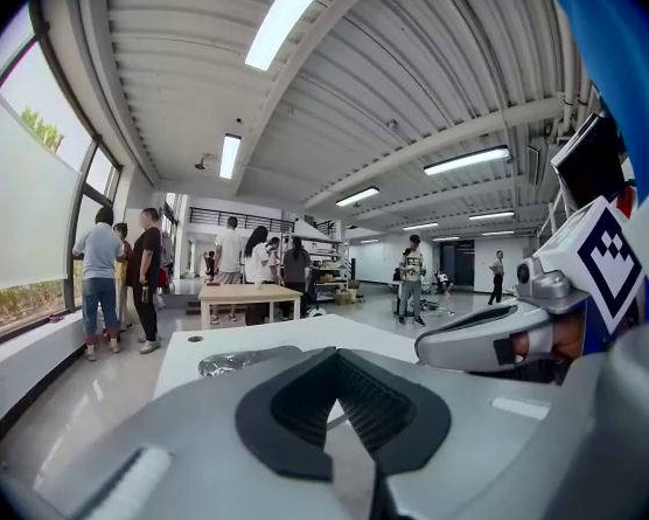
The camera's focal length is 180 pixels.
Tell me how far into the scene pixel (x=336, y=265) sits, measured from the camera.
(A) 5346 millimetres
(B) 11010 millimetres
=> A
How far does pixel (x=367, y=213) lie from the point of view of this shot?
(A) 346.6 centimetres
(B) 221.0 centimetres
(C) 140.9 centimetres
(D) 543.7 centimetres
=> D
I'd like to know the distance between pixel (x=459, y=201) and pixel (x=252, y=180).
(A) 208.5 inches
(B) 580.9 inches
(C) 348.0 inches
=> A
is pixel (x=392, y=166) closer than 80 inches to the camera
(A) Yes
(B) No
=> B
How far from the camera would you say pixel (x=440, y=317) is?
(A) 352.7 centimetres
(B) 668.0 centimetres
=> A
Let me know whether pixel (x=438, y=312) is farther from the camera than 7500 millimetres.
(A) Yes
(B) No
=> B
